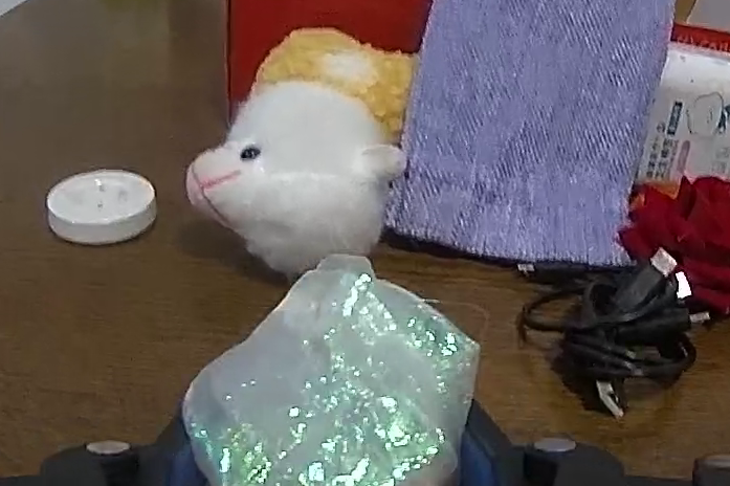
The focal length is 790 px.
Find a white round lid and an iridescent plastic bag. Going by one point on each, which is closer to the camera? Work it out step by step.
White round lid: pixel (92, 206), depth ≈ 27.7 cm
Iridescent plastic bag: pixel (326, 428), depth ≈ 12.4 cm
Compare the depths: 12.4 < 27.7
Answer: iridescent plastic bag
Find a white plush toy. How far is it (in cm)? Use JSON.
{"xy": [308, 159], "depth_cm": 24.3}
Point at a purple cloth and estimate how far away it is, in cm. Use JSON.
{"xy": [547, 37], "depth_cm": 28.8}
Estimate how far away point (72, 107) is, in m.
0.39
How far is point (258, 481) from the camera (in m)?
0.12
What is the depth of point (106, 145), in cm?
34.8
